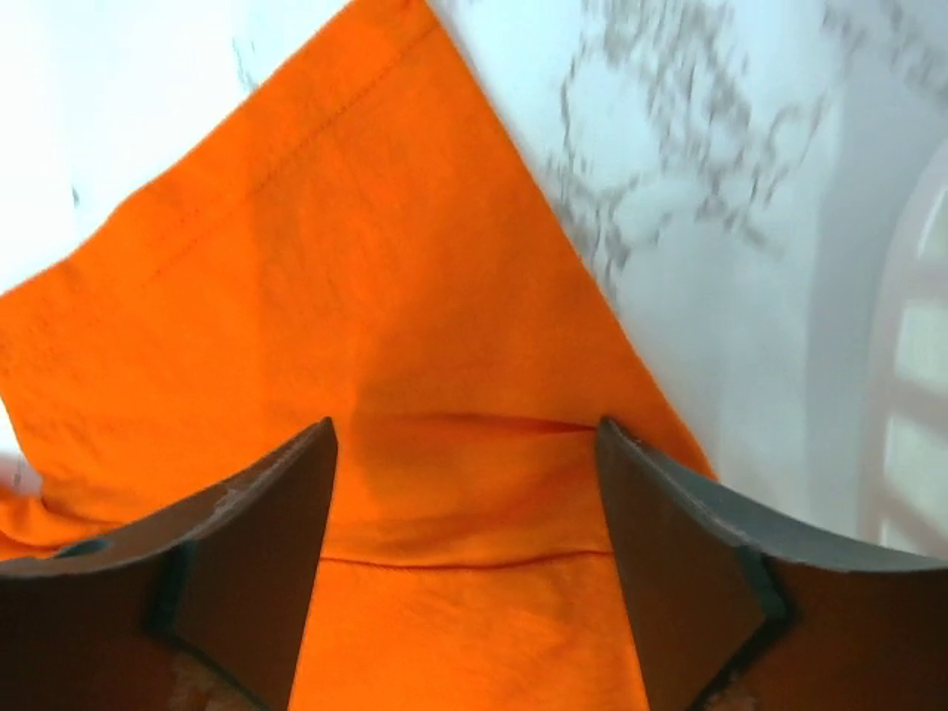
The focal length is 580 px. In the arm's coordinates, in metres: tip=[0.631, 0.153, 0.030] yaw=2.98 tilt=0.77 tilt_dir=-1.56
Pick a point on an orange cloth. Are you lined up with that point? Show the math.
Orange cloth: at (353, 258)
Spot straight below the gripper: (467, 433)
Error right in the picture ≈ -0.030 m
Error up in the picture ≈ 0.046 m
Picture right, in the arm's axes = (cos(yaw), sin(yaw)) = (cos(2.98), sin(2.98)) = (-0.987, 0.161)
Picture up, in the arm's axes = (-sin(yaw), cos(yaw)) = (-0.161, -0.987)
Move = error right · picture right + error up · picture up = -0.030 · (-0.987, 0.161) + 0.046 · (-0.161, -0.987) = (0.022, -0.050) m
Goal = tip + move = (0.631, 0.153) + (0.022, -0.050) = (0.653, 0.103) m
Length of the move = √(0.022² + (-0.050)²) = 0.055 m
Lined up (within 0.02 m)? 0.055 ≥ 0.02, so no
